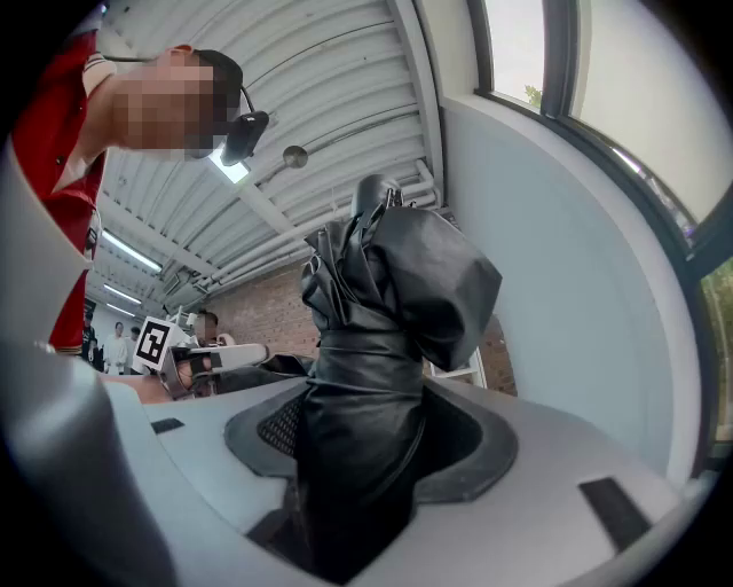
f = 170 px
Which of these two is further from the camera: the spot at (281,187), the spot at (505,345)? Answer: The spot at (281,187).
What distance is the spot at (223,177) from the camera at? Round it. Answer: 117 cm.
For the log: distance between the spot at (505,345) and the spot at (281,187)? Round it. Answer: 270 cm.
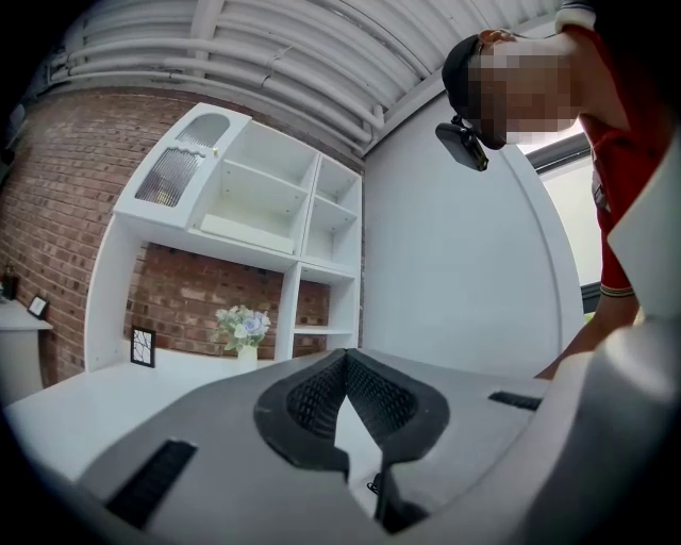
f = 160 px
What distance is the spot at (378,153) from the camera at? Round it. Answer: 142 cm.
For the log: distance between the spot at (297,127) and the spot at (232,297)? Round it. Answer: 155 cm.
